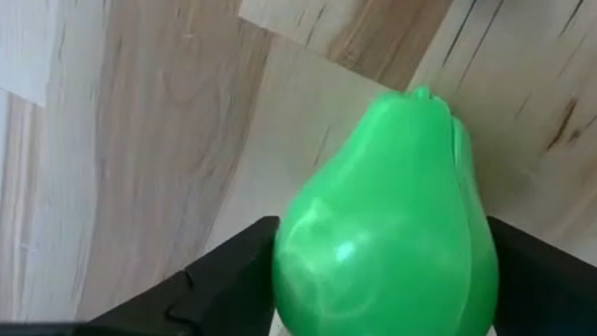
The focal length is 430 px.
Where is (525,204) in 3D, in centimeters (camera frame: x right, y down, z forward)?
(5.9, 1.0, 10.7)

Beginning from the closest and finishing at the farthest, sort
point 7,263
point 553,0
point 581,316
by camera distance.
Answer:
point 581,316, point 553,0, point 7,263

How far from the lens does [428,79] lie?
10.0 centimetres

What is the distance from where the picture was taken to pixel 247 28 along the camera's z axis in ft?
0.35

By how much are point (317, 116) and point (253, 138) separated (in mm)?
19

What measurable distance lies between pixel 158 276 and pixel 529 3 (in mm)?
134

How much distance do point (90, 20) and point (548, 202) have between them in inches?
4.96

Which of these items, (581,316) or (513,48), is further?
(513,48)

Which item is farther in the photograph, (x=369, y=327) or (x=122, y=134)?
(x=122, y=134)

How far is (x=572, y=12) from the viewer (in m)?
0.09

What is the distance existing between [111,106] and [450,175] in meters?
0.09

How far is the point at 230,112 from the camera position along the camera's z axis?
11.6 cm

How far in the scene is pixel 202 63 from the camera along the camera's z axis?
112 millimetres

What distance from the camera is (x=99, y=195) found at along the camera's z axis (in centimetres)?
13.9

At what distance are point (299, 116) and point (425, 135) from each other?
0.04 meters

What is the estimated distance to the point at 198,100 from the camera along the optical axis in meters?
0.12

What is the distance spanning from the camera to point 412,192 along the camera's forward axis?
79mm

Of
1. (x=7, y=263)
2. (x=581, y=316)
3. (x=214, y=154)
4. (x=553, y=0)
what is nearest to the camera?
(x=581, y=316)

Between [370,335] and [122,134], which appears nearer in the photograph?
[370,335]

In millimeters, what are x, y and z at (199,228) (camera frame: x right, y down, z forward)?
(-29, 18, 135)

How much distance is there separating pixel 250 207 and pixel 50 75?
0.213 feet

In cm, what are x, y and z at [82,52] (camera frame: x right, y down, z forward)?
(-5.6, -3.0, 11.9)

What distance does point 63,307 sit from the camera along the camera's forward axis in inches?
6.53
